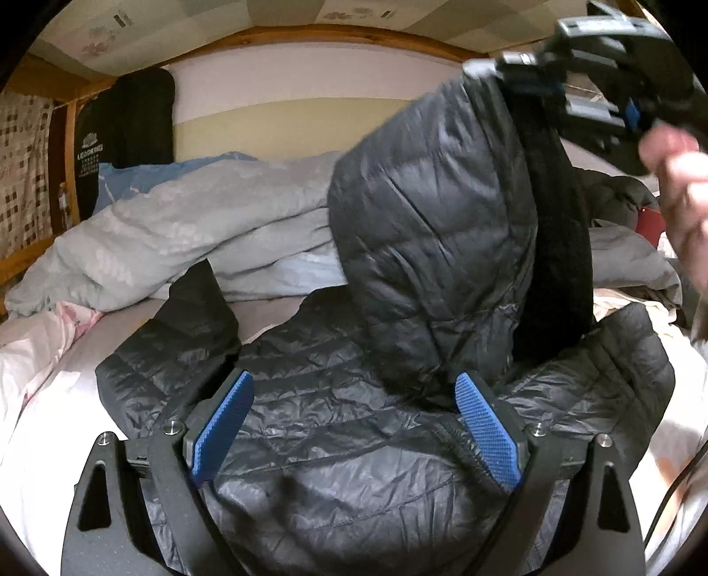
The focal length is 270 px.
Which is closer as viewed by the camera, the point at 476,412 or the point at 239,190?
the point at 476,412

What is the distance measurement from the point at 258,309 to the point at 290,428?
0.31 meters

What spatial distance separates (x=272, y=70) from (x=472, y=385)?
114.7 cm

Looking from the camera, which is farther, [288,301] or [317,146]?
[317,146]

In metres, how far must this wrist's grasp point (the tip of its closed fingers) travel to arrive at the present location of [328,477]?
0.08

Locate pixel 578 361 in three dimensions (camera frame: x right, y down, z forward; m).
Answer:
(0.215, 0.062, 0.186)

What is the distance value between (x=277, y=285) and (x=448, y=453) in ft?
1.44

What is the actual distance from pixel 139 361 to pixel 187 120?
0.95 meters

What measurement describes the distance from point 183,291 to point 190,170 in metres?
0.65

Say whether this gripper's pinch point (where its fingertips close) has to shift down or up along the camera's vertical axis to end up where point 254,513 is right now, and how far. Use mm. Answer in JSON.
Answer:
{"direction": "down", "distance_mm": 90}

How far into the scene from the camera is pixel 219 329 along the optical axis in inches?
12.91

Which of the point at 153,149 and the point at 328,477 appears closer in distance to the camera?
the point at 328,477

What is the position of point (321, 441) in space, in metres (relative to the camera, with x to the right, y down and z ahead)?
(-0.024, 0.115, 0.191)

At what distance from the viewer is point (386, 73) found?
846 millimetres

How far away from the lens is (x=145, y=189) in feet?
2.21

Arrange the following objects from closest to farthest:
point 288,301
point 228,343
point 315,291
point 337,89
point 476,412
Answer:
point 476,412, point 228,343, point 315,291, point 288,301, point 337,89

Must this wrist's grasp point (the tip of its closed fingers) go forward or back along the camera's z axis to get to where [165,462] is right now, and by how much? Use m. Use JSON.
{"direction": "back", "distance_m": 0.082}

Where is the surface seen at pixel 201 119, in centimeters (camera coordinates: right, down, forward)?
(-56.4, -65.6, 74.1)

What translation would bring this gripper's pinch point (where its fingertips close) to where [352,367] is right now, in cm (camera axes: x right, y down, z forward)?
(0.0, 4.1, 14.9)

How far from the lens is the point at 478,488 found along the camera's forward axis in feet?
0.39

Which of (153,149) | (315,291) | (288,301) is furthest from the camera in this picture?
(153,149)

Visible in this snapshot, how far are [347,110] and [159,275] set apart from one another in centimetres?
88.0

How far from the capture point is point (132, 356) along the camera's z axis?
24.6 centimetres

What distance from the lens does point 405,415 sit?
0.704 feet

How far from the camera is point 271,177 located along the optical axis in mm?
659

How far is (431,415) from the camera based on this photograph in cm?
21.0

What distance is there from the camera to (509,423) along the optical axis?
66 mm
